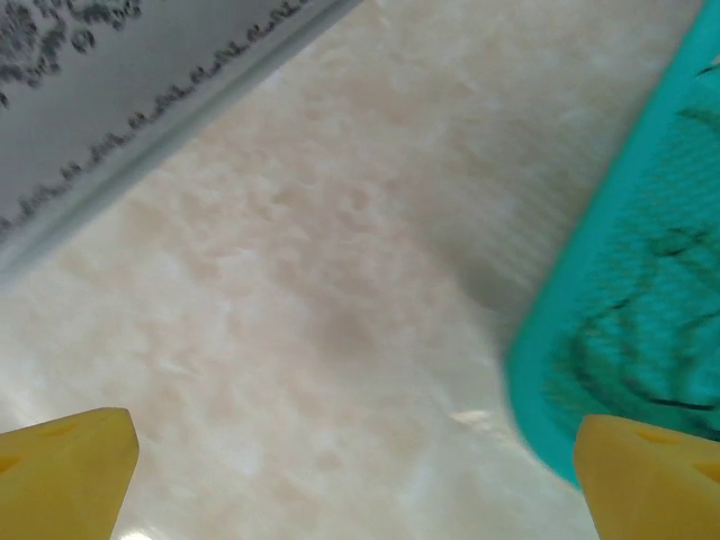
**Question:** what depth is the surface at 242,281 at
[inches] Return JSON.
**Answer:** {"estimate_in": 10.4}

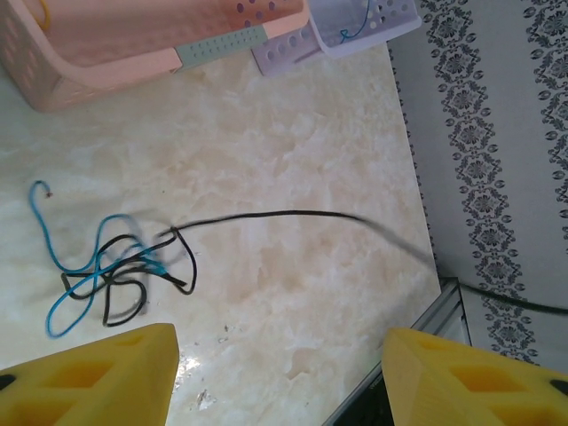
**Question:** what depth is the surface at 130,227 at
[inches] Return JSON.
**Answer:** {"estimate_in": 9.7}

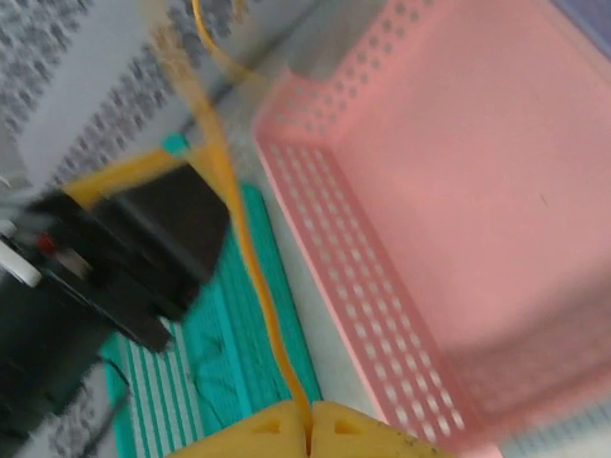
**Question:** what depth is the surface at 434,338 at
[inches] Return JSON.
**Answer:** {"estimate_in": 14.3}

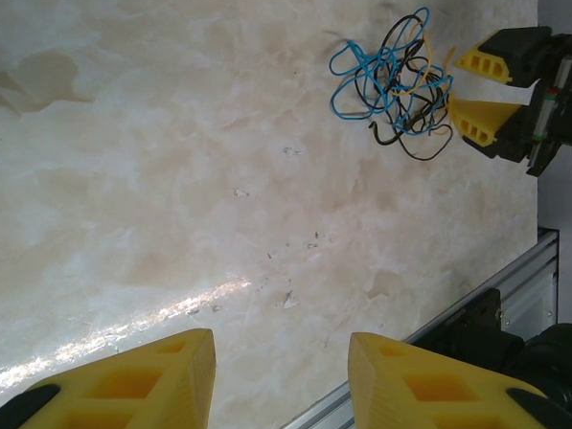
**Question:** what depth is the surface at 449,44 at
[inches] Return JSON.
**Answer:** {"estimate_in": 15.3}

